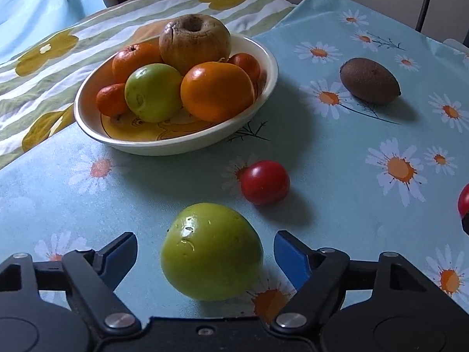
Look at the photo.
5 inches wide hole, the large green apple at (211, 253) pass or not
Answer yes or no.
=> Yes
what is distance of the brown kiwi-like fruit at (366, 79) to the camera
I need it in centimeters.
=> About 23.5 centimeters
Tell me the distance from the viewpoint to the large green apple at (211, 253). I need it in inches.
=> About 5.2 inches
